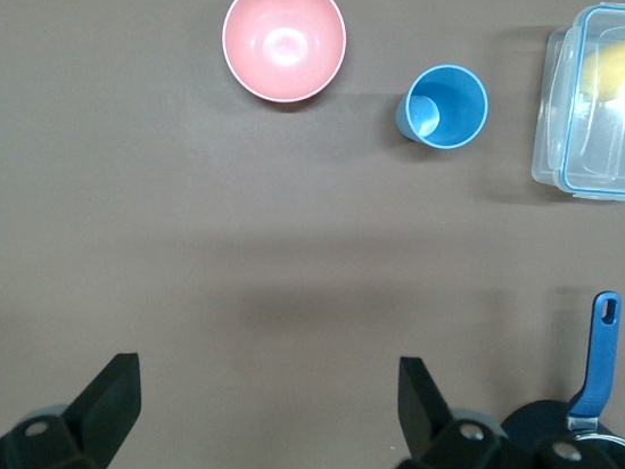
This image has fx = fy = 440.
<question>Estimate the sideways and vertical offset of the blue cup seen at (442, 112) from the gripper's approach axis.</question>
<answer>Right: 18.3 cm, then up: 12.9 cm</answer>
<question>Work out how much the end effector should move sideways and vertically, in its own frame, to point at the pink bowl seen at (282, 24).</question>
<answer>Left: 0.8 cm, then up: 23.0 cm</answer>
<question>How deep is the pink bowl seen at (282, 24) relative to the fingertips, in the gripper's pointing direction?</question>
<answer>About 38.0 cm</answer>
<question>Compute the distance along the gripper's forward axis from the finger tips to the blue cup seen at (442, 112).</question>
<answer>About 38.3 cm</answer>
